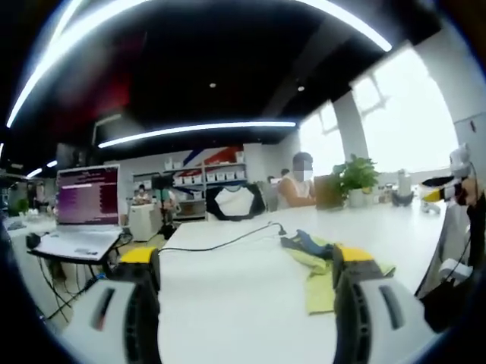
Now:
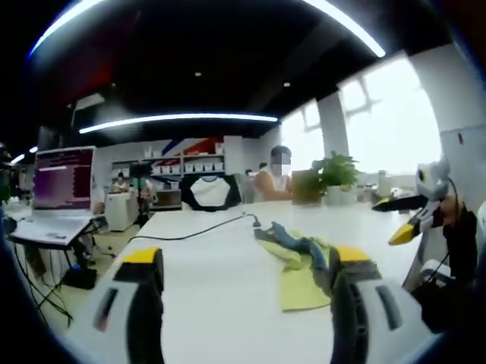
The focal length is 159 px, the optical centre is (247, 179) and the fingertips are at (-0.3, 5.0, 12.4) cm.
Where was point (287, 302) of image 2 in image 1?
[312, 305]
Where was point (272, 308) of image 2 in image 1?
[296, 312]
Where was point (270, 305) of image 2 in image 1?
[295, 309]
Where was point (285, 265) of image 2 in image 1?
[311, 271]
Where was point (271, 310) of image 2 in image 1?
[295, 314]
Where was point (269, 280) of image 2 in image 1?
[295, 286]
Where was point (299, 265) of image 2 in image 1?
[324, 271]
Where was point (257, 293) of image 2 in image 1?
[284, 298]
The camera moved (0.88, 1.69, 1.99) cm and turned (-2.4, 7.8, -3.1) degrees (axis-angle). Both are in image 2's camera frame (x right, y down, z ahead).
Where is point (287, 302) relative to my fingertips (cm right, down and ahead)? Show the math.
Same point in image 1: (312, 305)
Lens distortion: too large to triangulate
Depth by eye ≈ 20.4 cm
Right of the camera ≈ 6.8 cm
Down from the camera ≈ 20.8 cm
Offset = (right, down, depth) - fingertips = (6.8, 20.8, 20.4) - (-0.3, 5.0, 12.4) = (7.1, 15.8, 8.0) cm
Is that point where the fingertips would close? no
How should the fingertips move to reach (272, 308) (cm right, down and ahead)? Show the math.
Same point in image 1: (296, 312)
Lens distortion: too large to triangulate
Depth by eye ≈ 19.5 cm
Right of the camera ≈ 4.1 cm
Down from the camera ≈ 21.2 cm
Offset = (right, down, depth) - fingertips = (4.1, 21.2, 19.5) - (-0.3, 5.0, 12.4) = (4.4, 16.2, 7.1) cm
Is that point where the fingertips would close? no
